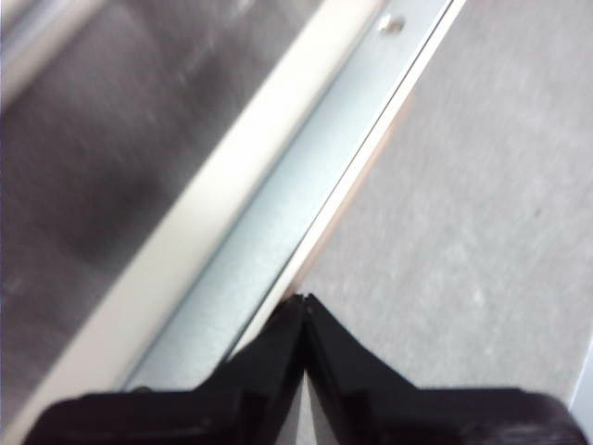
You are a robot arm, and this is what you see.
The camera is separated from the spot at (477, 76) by 26.1cm.
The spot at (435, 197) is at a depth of 24.5cm.
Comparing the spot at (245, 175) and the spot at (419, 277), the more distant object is the spot at (419, 277).
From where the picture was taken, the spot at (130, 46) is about 21.5cm away.
